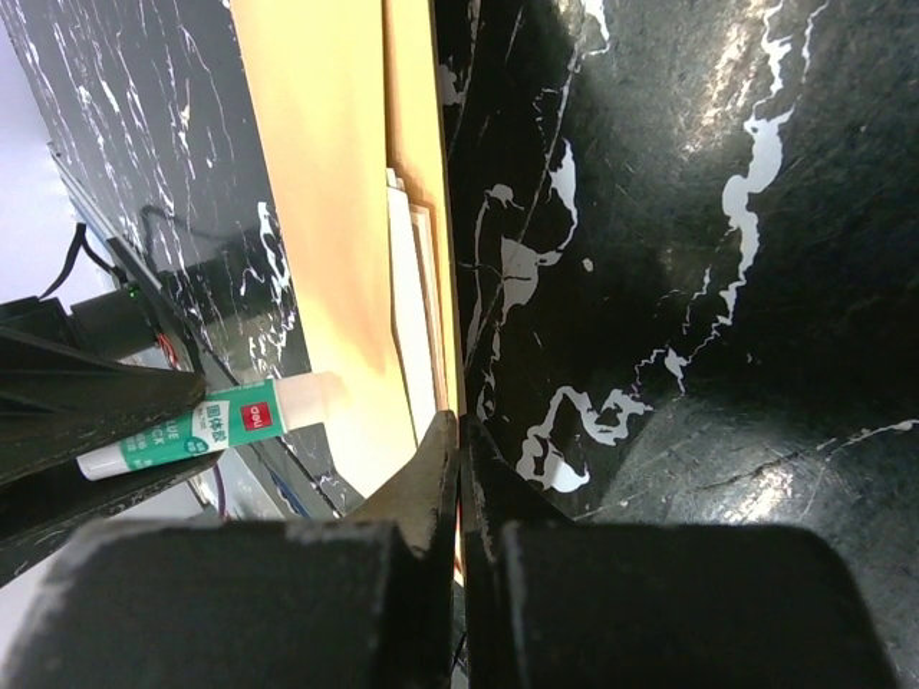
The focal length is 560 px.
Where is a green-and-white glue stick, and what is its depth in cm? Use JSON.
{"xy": [260, 409], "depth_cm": 18.1}
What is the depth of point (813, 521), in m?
0.109
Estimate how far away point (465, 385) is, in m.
0.184
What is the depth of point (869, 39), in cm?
7.3
